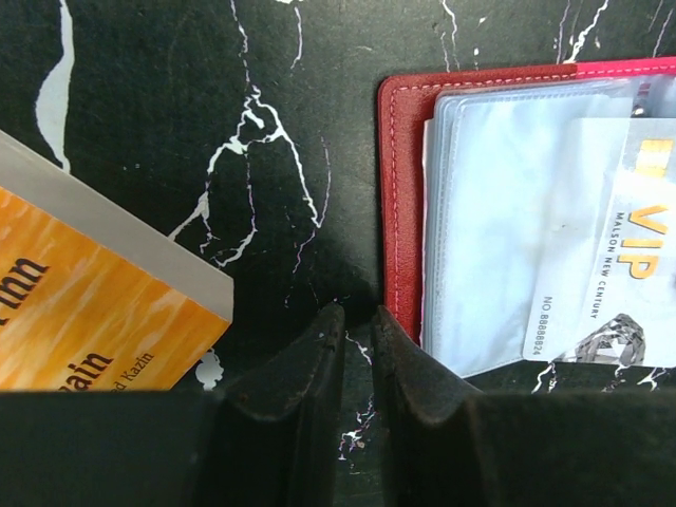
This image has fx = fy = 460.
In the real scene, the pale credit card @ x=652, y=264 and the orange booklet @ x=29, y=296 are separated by one hundred seventy-one millimetres, point to point.
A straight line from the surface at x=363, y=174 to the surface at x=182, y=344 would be sixty-seven millimetres long.
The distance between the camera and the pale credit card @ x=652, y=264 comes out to one hundred thirty-seven millimetres.
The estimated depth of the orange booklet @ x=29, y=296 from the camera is one hundred six millimetres.
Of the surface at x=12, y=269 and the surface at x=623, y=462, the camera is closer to the surface at x=623, y=462.
